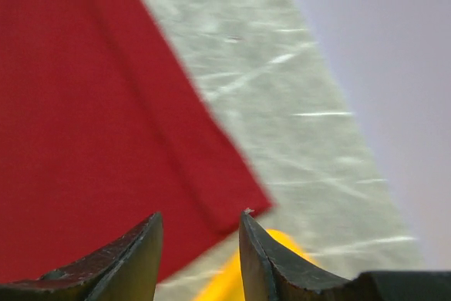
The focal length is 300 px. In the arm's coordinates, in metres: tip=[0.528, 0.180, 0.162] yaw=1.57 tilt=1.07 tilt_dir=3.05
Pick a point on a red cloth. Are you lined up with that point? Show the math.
Red cloth: pixel (89, 134)
Spot straight below the gripper: (182, 229)
Offset right in the picture ≈ -0.091 m
Offset up in the picture ≈ 0.089 m
Picture right, in the arm's axes = (cos(yaw), sin(yaw)) = (cos(1.57), sin(1.57)) = (0.001, 1.000)
Picture up, in the arm's axes = (-sin(yaw), cos(yaw)) = (-1.000, 0.001)
Move = offset right × picture right + offset up × picture up = -0.091 × (0.001, 1.000) + 0.089 × (-1.000, 0.001) = (-0.089, -0.091) m
New position = tip + move = (0.528, 0.180) + (-0.089, -0.091) = (0.439, 0.089) m
Length of the move = √((-0.089)² + (-0.091)²) = 0.127 m
Lined up (within 0.02 m)? 0.127 ≥ 0.02, so no
